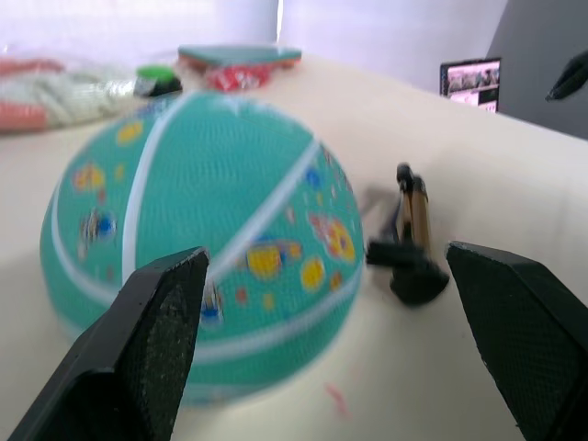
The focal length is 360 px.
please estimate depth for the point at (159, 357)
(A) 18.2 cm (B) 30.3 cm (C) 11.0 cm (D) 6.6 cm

(D)

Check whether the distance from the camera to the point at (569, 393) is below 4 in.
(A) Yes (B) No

(A)

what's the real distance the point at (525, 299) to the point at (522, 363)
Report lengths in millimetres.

14 mm

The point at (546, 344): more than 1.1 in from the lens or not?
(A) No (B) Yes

(B)

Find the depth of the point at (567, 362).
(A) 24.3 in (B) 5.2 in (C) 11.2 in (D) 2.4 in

(D)

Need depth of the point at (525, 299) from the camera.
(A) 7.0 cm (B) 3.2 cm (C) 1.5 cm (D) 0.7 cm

(A)

